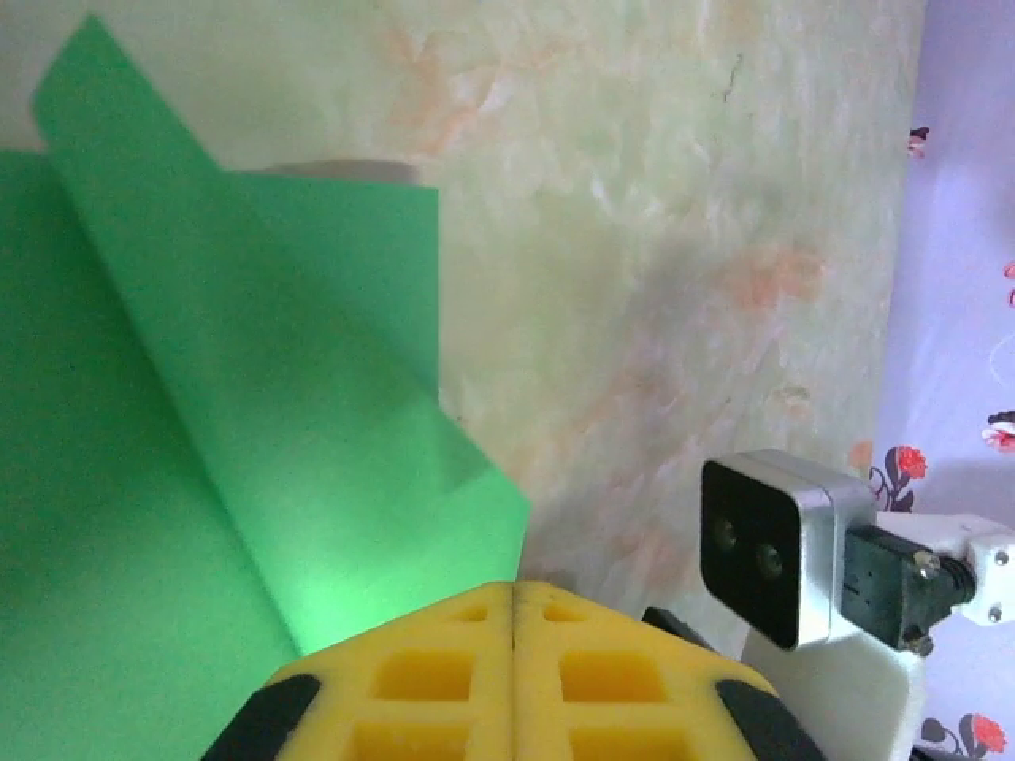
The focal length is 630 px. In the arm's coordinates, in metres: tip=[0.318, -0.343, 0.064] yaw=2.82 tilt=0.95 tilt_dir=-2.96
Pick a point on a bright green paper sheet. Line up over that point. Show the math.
Bright green paper sheet: pixel (245, 484)
Going straight down, the gripper lands at: (332, 509)
Offset right in the image ≈ -0.018 m
Offset up in the image ≈ 0.009 m
Image right, in the arm's axes = (cos(yaw), sin(yaw)) = (cos(2.82), sin(2.82)) = (-0.949, 0.316)
Image up, in the arm's axes = (-sin(yaw), cos(yaw)) = (-0.316, -0.949)
Move = offset right · image right + offset up · image up = -0.018 · (-0.949, 0.316) + 0.009 · (-0.316, -0.949) = (0.014, -0.014) m
New position = tip + move = (0.318, -0.343) + (0.014, -0.014) = (0.332, -0.357) m
Length of the move = √(0.014² + (-0.014)²) = 0.01980 m
Lined up to begin with (within 0.02 m)? 0.01980 < 0.02, so yes
